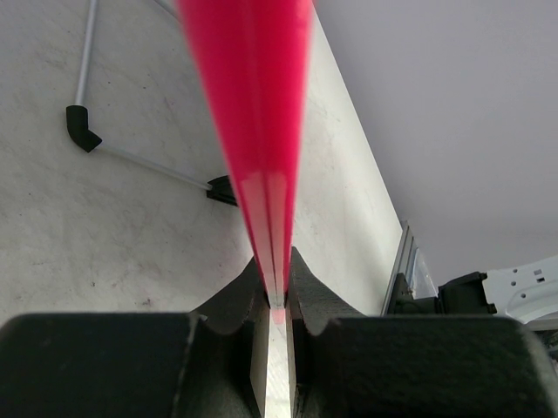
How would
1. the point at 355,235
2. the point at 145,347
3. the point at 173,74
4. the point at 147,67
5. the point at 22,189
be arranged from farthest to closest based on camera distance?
1. the point at 355,235
2. the point at 173,74
3. the point at 147,67
4. the point at 22,189
5. the point at 145,347

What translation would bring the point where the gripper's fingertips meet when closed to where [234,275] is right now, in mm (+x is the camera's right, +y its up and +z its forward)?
(-34, -30, 117)

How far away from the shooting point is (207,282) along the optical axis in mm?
241

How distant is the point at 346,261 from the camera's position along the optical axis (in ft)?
1.496

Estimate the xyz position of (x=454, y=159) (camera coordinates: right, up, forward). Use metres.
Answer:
(0.359, 0.113, 0.702)

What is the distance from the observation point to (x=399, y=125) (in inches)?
28.21

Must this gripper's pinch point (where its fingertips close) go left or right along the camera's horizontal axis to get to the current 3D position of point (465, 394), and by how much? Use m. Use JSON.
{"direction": "right", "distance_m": 0.017}

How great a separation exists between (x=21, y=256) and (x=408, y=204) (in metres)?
0.742

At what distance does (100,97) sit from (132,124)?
24mm

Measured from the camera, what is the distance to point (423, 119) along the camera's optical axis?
2.281 feet

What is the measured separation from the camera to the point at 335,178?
50.2cm

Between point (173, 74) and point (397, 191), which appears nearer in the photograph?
point (173, 74)

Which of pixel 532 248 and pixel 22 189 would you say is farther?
pixel 532 248

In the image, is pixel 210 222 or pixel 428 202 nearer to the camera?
pixel 210 222

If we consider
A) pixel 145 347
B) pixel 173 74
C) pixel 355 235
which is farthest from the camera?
pixel 355 235

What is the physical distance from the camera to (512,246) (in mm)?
726

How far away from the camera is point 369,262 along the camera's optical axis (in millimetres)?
532

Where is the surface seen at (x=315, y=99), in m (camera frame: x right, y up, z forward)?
(0.053, 0.176, 0.523)

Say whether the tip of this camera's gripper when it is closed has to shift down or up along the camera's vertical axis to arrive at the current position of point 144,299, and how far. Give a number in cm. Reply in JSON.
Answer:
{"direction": "down", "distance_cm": 3.2}

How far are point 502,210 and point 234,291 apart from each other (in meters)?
0.774

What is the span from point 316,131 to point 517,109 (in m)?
0.421

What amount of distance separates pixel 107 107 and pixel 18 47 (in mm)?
49

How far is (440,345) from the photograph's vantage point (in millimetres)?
31

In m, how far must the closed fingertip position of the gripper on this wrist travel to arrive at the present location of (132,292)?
0.096

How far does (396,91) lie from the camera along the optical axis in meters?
0.695

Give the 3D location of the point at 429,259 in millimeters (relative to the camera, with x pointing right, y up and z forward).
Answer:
(352, -106, 807)

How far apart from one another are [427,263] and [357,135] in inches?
14.40
